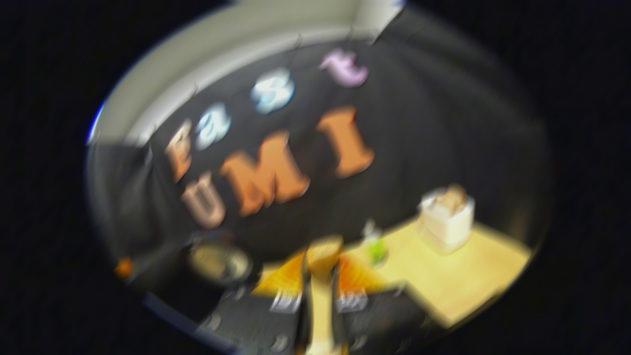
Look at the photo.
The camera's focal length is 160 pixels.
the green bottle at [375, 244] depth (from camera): 45 centimeters
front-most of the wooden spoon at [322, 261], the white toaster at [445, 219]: the wooden spoon
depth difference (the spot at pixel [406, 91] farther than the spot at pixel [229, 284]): 24 centimeters
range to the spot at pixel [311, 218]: 72 centimeters
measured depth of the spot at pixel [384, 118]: 63 centimeters
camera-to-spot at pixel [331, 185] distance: 69 centimeters
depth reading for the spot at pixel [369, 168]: 67 centimeters
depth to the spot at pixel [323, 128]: 66 centimeters
